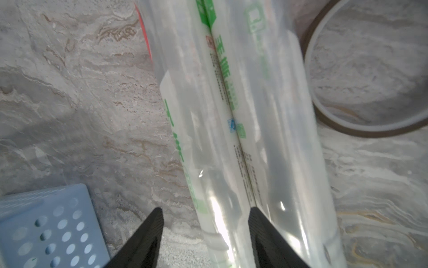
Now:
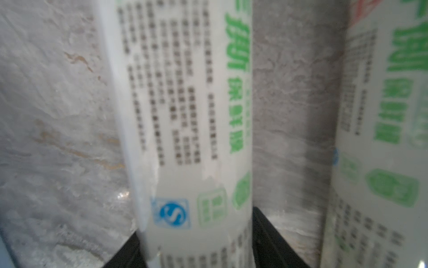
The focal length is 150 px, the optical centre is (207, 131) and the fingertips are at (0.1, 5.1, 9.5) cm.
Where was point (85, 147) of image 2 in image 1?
[124, 147]
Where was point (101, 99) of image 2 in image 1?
[129, 120]
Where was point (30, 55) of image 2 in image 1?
[101, 106]
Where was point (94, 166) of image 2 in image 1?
[129, 156]
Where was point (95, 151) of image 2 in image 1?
[129, 148]
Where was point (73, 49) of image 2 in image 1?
[116, 99]
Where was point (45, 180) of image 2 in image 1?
[109, 168]
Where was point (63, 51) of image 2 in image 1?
[112, 101]
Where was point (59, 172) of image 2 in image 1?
[115, 162]
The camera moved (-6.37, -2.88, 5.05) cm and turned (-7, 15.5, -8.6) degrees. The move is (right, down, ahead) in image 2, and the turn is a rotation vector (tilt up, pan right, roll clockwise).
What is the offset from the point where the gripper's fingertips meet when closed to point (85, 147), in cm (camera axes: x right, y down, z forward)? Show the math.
Same point in image 1: (124, 147)
Lens distortion: small
Without the rotation = (124, 147) rotated by (7, -15.5, 8.6) degrees = (60, 111)
Disparity in y = 111 - 147 = -36 px
Pixels from centre = 111 - 131 = -20 px
Depth = (focal length * move down - pixels from centre * move ahead) / disparity = (150 * (-2.88) - (-20) * 5.05) / (-36) = (-432 - (-101)) / (-36) = -331 / (-36) = 9.2 cm
Right of the camera = (x - centre x) * depth / focal length = (85 - 207) * 9.2 / 150 = -7.5 cm
Down from the camera = (y - centre y) * depth / focal length = (147 - 131) * 9.2 / 150 = 1.0 cm
Offset = (right, down, depth) - fingertips = (-7.5, 1.0, 9.2) - (0.1, 5.1, 9.5) = (-7.6, -4.1, -0.3) cm
Is that point where the fingertips would close? no
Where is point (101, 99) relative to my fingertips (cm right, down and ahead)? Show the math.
Same point in image 1: (129, 120)
Lens distortion: small
Without the rotation = (129, 120) rotated by (7, -15.5, 8.6) degrees = (69, 79)
Disparity in x = 69 - 101 = -32 px
Pixels from centre = 69 - 207 = -138 px
Depth = (focal length * move right - pixels from centre * move ahead) / disparity = (150 * (-6.37) - (-138) * 5.05) / (-32) = (-955.5 - (-696.9)) / (-32) = -258.6 / (-32) = 8.1 cm
Right of the camera = (x - centre x) * depth / focal length = (101 - 207) * 8.1 / 150 = -5.7 cm
Down from the camera = (y - centre y) * depth / focal length = (99 - 131) * 8.1 / 150 = -1.7 cm
Offset = (right, down, depth) - fingertips = (-5.7, -1.7, 8.1) - (0.1, 5.1, 9.5) = (-5.8, -6.8, -1.4) cm
Is that point where the fingertips would close? no
